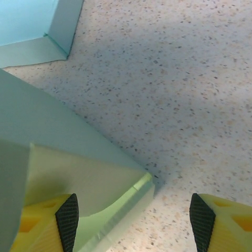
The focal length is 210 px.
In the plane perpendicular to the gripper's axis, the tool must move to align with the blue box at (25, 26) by 13.7 centimeters to the left and 7.4 centimeters up.
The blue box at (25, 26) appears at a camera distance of 25.9 centimeters.
